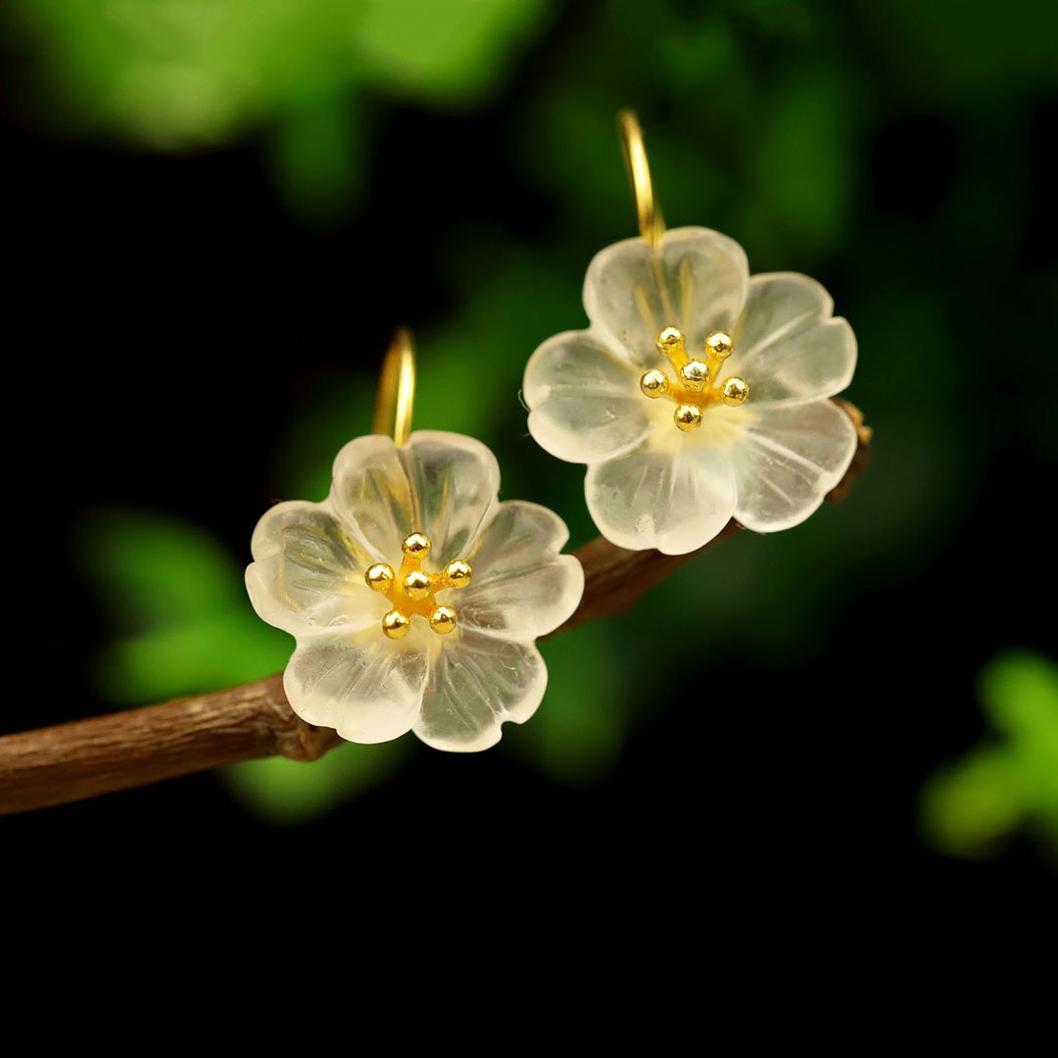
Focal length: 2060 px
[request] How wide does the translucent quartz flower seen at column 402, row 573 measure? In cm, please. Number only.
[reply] 1.5
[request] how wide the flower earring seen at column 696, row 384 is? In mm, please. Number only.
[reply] 16
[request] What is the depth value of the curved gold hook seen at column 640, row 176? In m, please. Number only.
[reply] 0.103
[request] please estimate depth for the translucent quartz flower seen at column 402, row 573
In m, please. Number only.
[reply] 0.098
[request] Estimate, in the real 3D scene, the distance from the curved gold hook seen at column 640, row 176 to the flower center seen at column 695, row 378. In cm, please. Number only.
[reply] 1.1
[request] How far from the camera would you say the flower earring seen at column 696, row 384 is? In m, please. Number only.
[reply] 0.100
